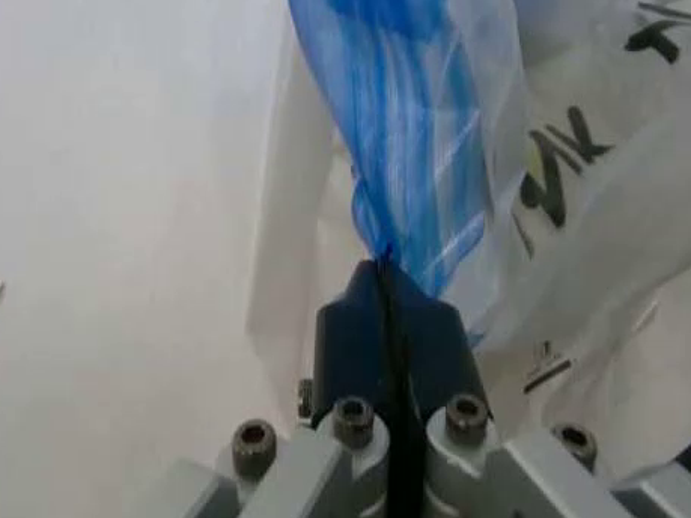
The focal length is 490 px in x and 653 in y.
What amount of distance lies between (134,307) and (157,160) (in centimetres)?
5.8

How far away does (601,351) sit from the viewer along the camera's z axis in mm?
369

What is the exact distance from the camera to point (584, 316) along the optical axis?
342 mm

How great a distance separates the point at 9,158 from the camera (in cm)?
20.3

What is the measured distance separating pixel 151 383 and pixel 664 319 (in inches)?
15.13

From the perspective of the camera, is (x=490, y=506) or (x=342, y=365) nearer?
(x=490, y=506)

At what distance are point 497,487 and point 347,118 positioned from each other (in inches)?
3.94

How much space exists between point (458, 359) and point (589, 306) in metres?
0.271

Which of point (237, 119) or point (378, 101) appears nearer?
point (378, 101)

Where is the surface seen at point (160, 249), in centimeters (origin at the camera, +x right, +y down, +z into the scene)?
(-9.0, -0.3, 23.6)

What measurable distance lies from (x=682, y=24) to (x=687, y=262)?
5.72 inches

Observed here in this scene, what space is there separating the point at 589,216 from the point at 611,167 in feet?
0.082

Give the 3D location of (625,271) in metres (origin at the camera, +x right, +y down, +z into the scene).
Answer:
(0.195, 0.007, 0.342)

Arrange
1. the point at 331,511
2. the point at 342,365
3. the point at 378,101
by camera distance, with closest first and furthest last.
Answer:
the point at 331,511 → the point at 342,365 → the point at 378,101

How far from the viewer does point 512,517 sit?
77 mm

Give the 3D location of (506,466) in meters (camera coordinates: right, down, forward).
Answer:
(0.026, 0.025, 0.077)

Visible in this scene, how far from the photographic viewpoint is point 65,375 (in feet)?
0.779

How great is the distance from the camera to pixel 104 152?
0.215m

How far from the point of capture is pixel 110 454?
0.847ft

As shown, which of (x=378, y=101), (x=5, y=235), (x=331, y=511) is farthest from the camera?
(x=5, y=235)

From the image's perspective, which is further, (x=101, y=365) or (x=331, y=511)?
(x=101, y=365)

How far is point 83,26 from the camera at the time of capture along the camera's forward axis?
0.199 meters

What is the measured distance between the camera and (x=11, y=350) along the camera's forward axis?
225mm
